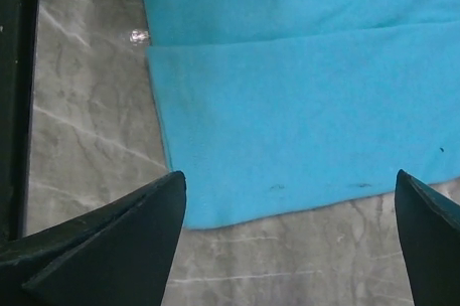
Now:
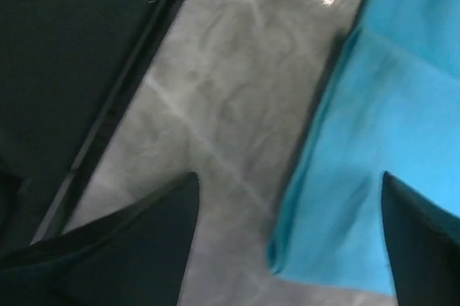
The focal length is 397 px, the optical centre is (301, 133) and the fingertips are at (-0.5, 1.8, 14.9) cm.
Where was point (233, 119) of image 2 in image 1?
[99, 110]
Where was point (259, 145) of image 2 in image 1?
[125, 119]
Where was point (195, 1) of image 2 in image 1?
[41, 50]
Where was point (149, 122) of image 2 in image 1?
[48, 134]
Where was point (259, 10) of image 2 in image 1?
[82, 37]
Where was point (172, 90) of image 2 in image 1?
[53, 108]
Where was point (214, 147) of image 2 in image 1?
[96, 132]
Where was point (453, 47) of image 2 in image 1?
[222, 27]
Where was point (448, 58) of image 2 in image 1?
[224, 34]
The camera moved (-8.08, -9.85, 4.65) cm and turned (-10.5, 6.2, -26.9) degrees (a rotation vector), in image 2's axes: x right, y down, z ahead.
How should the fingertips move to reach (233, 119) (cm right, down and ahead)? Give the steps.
Match in image 1: (99, 110)
Lens distortion: small
With the camera's turn undone = (99, 110) rotated by (10.5, -6.2, 26.9) degrees = (85, -77)
Disparity in y = -77 − 119 = -196 px
Pixels from centre = -77 − 133 = -210 px
Depth = (focal length × move down − pixels from centre × move ahead) ÷ disparity = (397 × (-9.85) − (-210) × 4.65) ÷ (-196) = (-3910.45 − (-976.5)) ÷ (-196) = -2933.95 ÷ (-196) = 15.0 cm
Right of the camera = (x − centre x) × depth ÷ focal length = (233 − 301) × 15.0 ÷ 397 = -2.6 cm
Down from the camera = (y − centre y) × depth ÷ focal length = (119 − 133) × 15.0 ÷ 397 = -0.5 cm
From the fingertips = (right, down, depth) − fingertips = (-2.6, -0.5, 15.0) − (-0.5, 1.8, 14.9) = (-2.1, -2.3, 0.1) cm
Is that point where the fingertips would close? no
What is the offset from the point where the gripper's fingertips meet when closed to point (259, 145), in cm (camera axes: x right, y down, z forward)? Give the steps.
Match in image 1: (125, 119)
Lens distortion: small
With the camera's turn undone = (125, 119) rotated by (10.5, -6.2, 26.9) degrees = (109, -53)
Disparity in y = -53 − 145 = -198 px
Pixels from centre = -53 − 133 = -186 px
Depth = (focal length × move down − pixels from centre × move ahead) ÷ disparity = (397 × (-9.85) − (-186) × 4.65) ÷ (-198) = (-3910.45 − (-864.9)) ÷ (-198) = -3045.55 ÷ (-198) = 15.4 cm
Right of the camera = (x − centre x) × depth ÷ focal length = (259 − 301) × 15.4 ÷ 397 = -1.6 cm
Down from the camera = (y − centre y) × depth ÷ focal length = (145 − 133) × 15.4 ÷ 397 = 0.5 cm
From the fingertips = (right, down, depth) − fingertips = (-1.6, 0.5, 15.4) − (-0.5, 1.8, 14.9) = (-1.1, -1.3, 0.5) cm
Is that point where the fingertips would close? maybe
